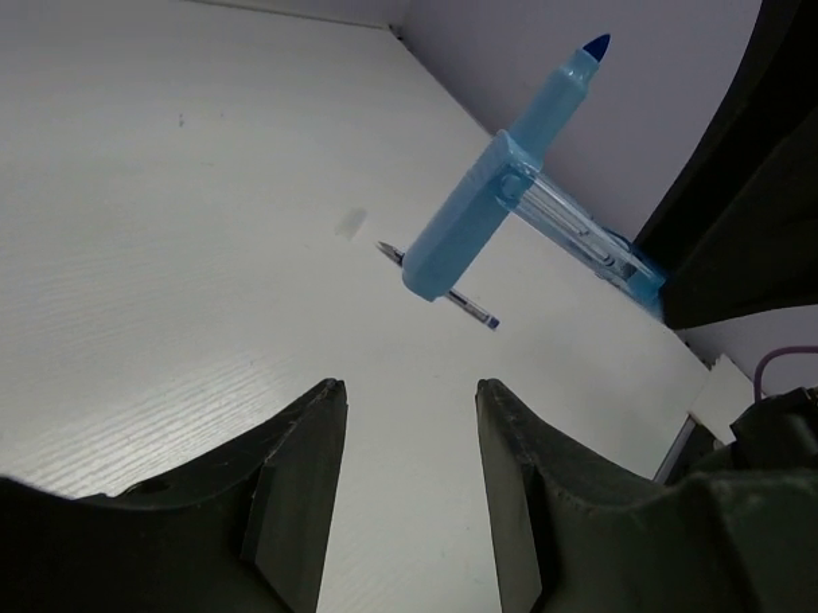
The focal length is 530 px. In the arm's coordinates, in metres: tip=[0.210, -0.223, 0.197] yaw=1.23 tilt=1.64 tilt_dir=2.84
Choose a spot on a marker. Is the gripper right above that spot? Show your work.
Marker: pixel (501, 195)
Spot straight below the gripper: (242, 583)
Offset right in the picture ~ -0.001 m
Offset up in the picture ~ 0.025 m
Picture right, in the arm's axes = (cos(yaw), sin(yaw)) = (cos(1.23), sin(1.23)) = (0.334, 0.942)
Picture up, in the arm's axes = (-sin(yaw), cos(yaw)) = (-0.942, 0.334)
Move = offset right * picture right + offset up * picture up = -0.001 * (0.334, 0.942) + 0.025 * (-0.942, 0.334) = (-0.024, 0.007) m
Goal = tip + move = (0.210, -0.223) + (-0.024, 0.007) = (0.186, -0.216) m
Length of the move = sqrt((-0.024)**2 + 0.007**2) = 0.025 m
Lined up (within 0.02 m)? 0.025 >= 0.02, so no
